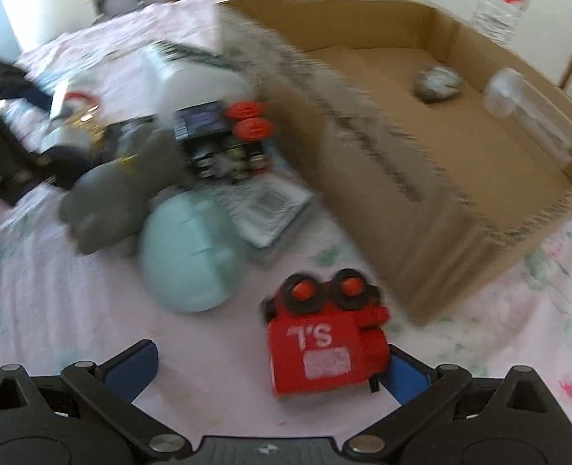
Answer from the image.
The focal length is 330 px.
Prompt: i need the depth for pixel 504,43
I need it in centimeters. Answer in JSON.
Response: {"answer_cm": 36.1}

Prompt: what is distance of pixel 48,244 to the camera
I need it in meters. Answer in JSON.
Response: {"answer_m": 0.171}

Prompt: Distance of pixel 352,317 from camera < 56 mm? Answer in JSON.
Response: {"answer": false}

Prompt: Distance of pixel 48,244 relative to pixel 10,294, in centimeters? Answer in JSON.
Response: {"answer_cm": 4.0}

